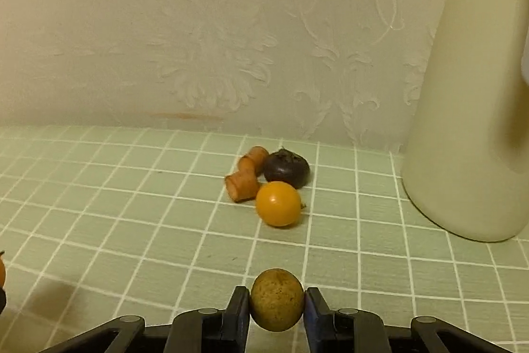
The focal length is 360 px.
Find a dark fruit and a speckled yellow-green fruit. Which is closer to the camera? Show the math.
Dark fruit: pixel (286, 166), depth ≈ 29.4 cm
Speckled yellow-green fruit: pixel (276, 301), depth ≈ 12.7 cm
Comparison: 12.7 < 29.4
Closer to the camera: speckled yellow-green fruit
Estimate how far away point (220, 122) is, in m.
0.388
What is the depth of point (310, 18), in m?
0.301
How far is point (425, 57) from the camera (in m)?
0.303
